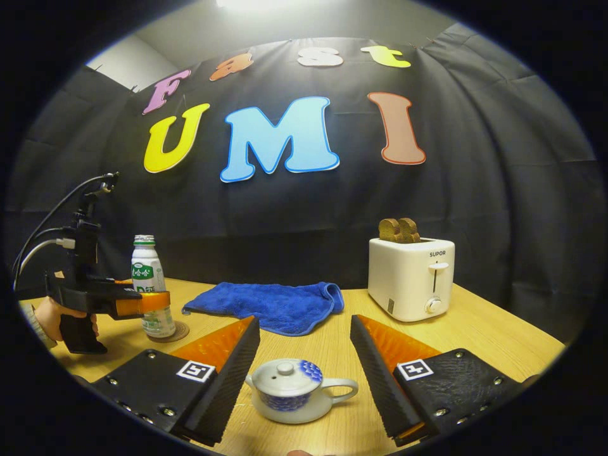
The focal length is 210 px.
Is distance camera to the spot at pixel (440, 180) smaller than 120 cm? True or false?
true
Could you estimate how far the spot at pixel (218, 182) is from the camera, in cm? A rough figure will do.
roughly 57 cm
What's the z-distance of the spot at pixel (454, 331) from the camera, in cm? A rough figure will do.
roughly 21 cm
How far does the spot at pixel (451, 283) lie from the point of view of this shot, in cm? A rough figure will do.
roughly 28 cm
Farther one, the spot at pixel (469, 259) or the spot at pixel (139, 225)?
the spot at pixel (139, 225)
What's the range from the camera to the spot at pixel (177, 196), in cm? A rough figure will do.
roughly 59 cm
